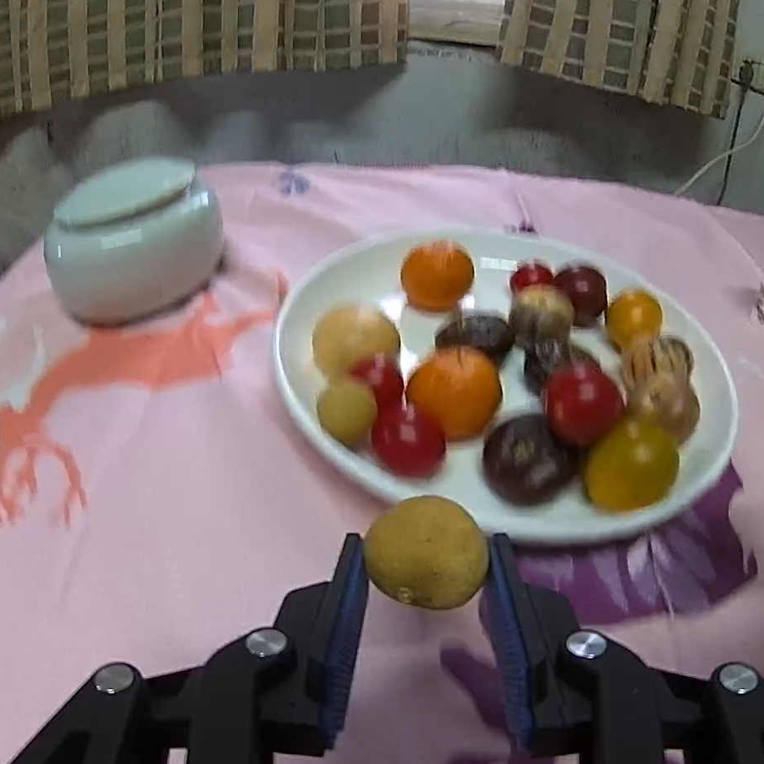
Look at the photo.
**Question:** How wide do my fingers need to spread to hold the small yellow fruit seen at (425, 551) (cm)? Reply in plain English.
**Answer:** The width of the small yellow fruit seen at (425, 551) is 2.8 cm.

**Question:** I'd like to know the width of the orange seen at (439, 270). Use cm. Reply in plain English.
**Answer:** The true width of the orange seen at (439, 270) is 4.5 cm.

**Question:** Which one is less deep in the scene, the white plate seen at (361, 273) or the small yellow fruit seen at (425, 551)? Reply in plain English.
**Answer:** Between the small yellow fruit seen at (425, 551) and the white plate seen at (361, 273), the nearer to the camera turns out to be the small yellow fruit.

